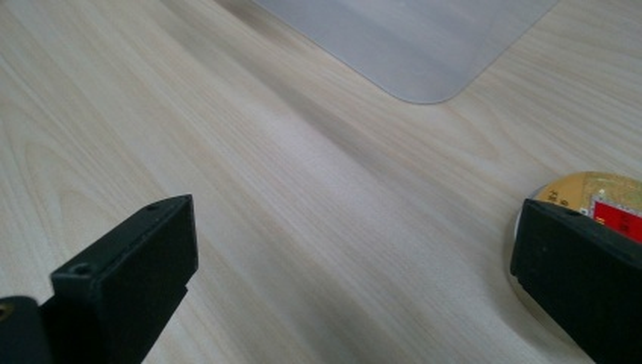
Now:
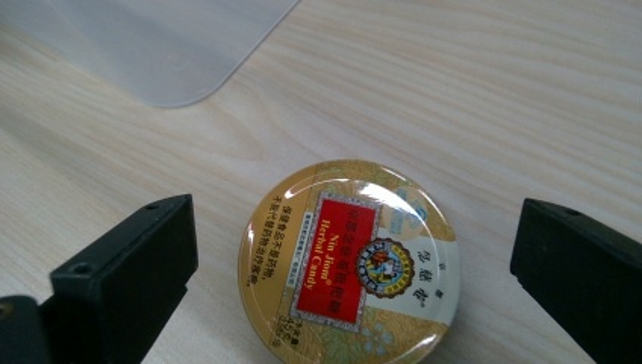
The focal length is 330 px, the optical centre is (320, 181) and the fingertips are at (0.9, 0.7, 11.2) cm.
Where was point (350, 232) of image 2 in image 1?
[623, 232]
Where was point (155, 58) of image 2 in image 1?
[397, 61]
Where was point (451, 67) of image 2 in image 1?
out of view
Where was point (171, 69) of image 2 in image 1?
[412, 72]
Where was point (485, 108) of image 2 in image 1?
out of view
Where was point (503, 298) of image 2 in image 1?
out of view
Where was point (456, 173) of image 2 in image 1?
out of view
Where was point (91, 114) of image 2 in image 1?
[347, 95]
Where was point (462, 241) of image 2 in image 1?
out of view
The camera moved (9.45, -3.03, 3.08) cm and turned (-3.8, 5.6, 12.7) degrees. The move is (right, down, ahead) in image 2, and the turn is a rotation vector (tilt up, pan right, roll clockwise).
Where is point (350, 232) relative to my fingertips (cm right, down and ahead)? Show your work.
In image 1: (623, 232)
Lens distortion: small
Corrected for the turn = (623, 232) rotated by (3.8, -5.6, -12.7) degrees = (569, 148)
Parallax in x = 569 − 350 = 219 px
Pixels from centre = 569 − 320 = 249 px
Depth = (focal length × move right − pixels from centre × move ahead) ÷ parallax = (330 × 9.45 − 249 × 3.08) ÷ 219 = (3118.5 − 766.92) ÷ 219 = 2351.58 ÷ 219 = 10.7 cm
Right of the camera = (x − centre x) × depth ÷ focal length = (350 − 320) × 10.7 ÷ 330 = 1.0 cm
Down from the camera = (y − centre y) × depth ÷ focal length = (232 − 181) × 10.7 ÷ 330 = 1.7 cm
Offset = (right, down, depth) − fingertips = (1.0, 1.7, 10.7) − (0.9, 0.7, 11.2) = (0.1, 1.0, -0.5) cm
Between the fingers? yes
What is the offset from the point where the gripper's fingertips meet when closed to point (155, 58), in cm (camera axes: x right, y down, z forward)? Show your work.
In image 1: (397, 61)
Lens distortion: small
Corrected for the turn = (397, 61) rotated by (3.8, -5.6, -12.7) degrees = (335, 27)
Parallax in x = 335 − 155 = 180 px
Pixels from centre = 335 − 320 = 15 px
Depth = (focal length × move right − pixels from centre × move ahead) ÷ parallax = (330 × 9.45 − 15 × 3.08) ÷ 180 = (3118.5 − 46.2) ÷ 180 = 3072.3 ÷ 180 = 17.1 cm
Right of the camera = (x − centre x) × depth ÷ focal length = (155 − 320) × 17.1 ÷ 330 = -8.6 cm
Down from the camera = (y − centre y) × depth ÷ focal length = (58 − 181) × 17.1 ÷ 330 = -6.4 cm
Offset = (right, down, depth) − fingertips = (-8.6, -6.4, 17.1) − (0.9, 0.7, 11.2) = (-9.5, -7.1, 5.9) cm
Between the fingers? no
